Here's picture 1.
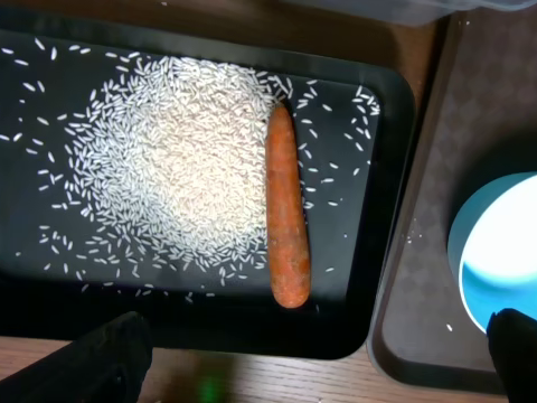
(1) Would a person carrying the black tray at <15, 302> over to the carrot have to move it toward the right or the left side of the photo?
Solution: right
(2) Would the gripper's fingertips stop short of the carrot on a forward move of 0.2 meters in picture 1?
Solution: nope
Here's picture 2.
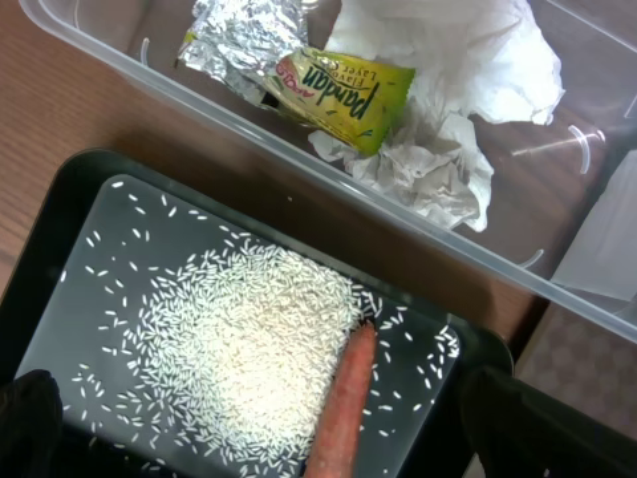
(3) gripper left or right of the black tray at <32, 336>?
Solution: right
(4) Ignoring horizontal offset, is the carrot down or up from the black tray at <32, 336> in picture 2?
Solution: down
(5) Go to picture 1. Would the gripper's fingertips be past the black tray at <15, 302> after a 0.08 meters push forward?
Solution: nope
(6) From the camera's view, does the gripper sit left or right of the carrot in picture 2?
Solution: left
